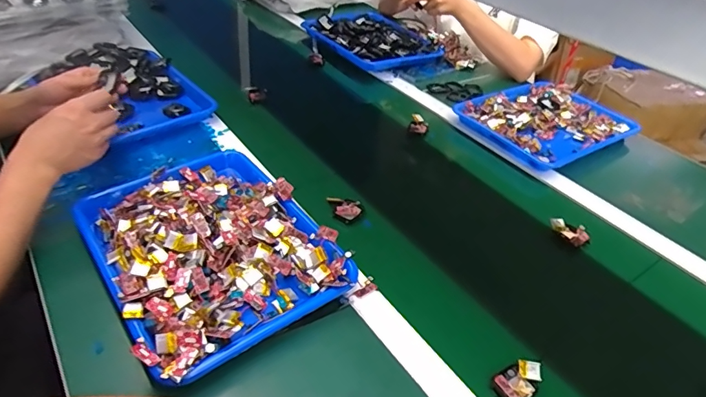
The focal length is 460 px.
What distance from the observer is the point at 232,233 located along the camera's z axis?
22.40 inches

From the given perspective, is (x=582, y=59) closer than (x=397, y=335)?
No

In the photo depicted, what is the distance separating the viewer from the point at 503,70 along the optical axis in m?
1.13

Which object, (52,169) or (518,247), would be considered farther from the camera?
(518,247)

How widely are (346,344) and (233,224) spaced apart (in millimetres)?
209

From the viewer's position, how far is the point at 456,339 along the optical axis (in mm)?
726

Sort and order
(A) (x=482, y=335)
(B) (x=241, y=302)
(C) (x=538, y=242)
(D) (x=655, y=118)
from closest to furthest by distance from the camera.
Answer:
(B) (x=241, y=302), (A) (x=482, y=335), (C) (x=538, y=242), (D) (x=655, y=118)

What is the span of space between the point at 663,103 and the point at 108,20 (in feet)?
7.21

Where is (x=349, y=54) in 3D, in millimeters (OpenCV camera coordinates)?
(-8, -335, 1080)

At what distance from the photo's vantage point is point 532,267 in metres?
1.32

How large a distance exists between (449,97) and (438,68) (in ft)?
0.54

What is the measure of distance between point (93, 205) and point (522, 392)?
571mm

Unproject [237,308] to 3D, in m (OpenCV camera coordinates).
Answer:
(-0.130, 0.124, 0.524)

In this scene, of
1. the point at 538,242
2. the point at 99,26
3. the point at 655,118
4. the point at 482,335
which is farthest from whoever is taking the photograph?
the point at 655,118

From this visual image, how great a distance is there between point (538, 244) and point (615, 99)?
4.156ft

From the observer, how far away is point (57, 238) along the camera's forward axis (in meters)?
0.59

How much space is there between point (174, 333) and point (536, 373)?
0.38 m

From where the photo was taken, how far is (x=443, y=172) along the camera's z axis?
1.40 metres

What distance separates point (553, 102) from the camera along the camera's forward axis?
0.98m

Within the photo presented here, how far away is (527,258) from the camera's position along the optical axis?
4.399 feet

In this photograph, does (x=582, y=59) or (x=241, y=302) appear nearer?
(x=241, y=302)

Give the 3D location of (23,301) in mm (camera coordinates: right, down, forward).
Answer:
(-516, 161, 726)

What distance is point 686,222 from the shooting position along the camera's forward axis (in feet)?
2.87
